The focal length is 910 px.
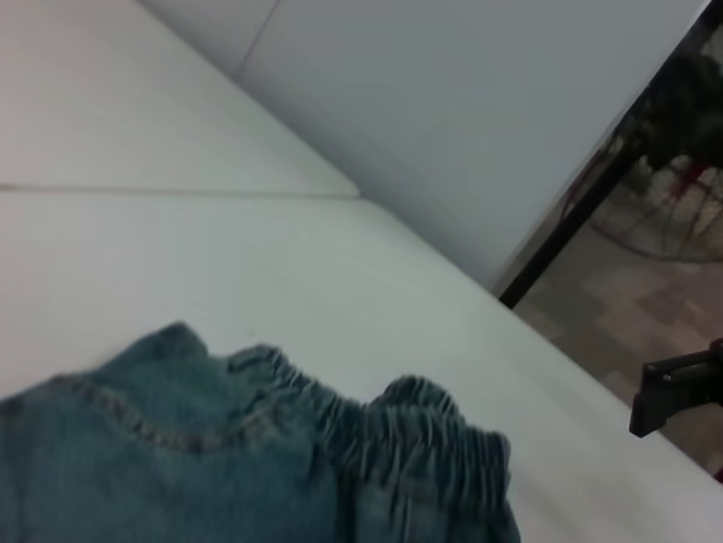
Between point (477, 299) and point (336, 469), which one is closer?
point (336, 469)

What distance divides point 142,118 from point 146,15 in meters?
0.339

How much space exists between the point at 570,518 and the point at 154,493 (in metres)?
0.316

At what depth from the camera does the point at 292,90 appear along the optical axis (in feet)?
3.378

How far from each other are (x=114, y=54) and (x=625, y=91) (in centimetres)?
48.4

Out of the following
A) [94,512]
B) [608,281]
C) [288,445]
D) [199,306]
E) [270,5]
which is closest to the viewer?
[94,512]

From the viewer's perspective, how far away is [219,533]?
35.5 cm

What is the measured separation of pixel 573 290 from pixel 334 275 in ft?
9.619

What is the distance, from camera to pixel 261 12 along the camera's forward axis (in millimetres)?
1036

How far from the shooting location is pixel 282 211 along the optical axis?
739 millimetres

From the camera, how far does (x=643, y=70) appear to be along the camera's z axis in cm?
87.3

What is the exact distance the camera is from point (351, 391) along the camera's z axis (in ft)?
1.791

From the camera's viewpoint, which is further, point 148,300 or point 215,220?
point 215,220

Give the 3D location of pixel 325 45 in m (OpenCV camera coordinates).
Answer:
(-0.040, -0.252, 1.007)

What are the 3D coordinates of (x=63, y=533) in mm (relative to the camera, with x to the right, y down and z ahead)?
(-102, 90, 313)

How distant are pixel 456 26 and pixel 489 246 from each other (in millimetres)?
231

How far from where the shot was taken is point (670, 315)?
11.168 ft

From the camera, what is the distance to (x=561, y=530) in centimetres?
55.9

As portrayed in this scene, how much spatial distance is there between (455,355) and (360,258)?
11.9cm

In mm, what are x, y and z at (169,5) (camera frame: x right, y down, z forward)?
(-232, -322, 1088)

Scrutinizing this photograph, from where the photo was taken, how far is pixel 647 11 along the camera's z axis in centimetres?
86.3

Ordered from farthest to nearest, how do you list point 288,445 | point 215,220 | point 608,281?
point 608,281, point 215,220, point 288,445
